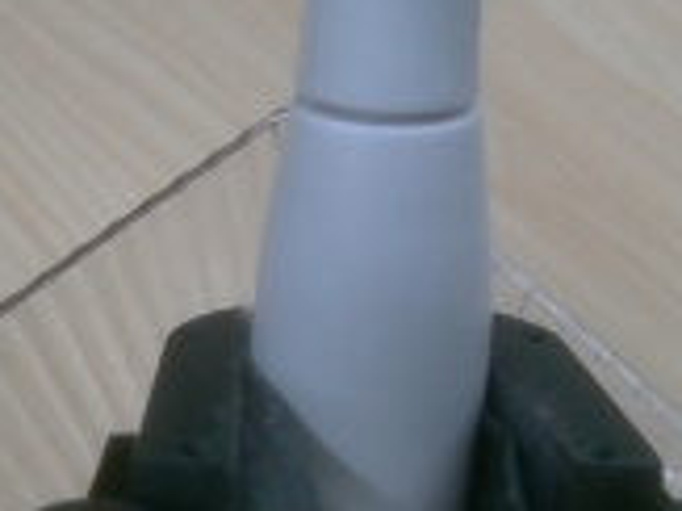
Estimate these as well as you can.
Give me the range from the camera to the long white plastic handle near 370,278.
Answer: About 3.2 inches
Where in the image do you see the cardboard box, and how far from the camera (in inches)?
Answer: No cardboard box visible
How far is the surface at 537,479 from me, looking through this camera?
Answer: About 3.1 inches
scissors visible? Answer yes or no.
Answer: No
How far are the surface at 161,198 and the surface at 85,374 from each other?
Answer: About 2.4 inches
